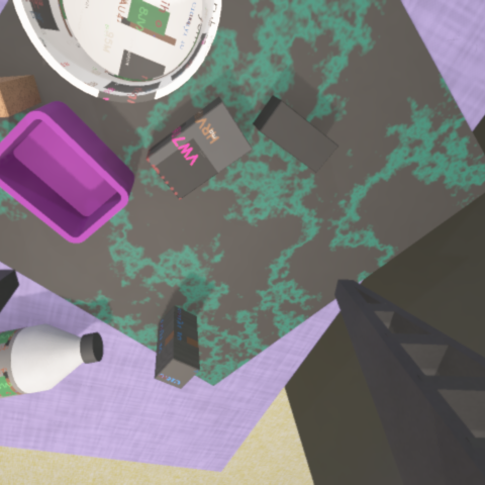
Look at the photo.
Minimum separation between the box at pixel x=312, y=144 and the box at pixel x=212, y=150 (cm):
1.1
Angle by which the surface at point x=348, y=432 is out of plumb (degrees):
0
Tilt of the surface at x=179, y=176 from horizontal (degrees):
0
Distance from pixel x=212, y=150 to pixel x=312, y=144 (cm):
7.8
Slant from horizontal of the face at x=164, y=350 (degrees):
90
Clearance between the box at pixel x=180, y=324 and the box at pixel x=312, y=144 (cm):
20.1
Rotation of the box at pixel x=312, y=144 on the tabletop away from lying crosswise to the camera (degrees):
37
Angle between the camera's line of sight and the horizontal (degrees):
58
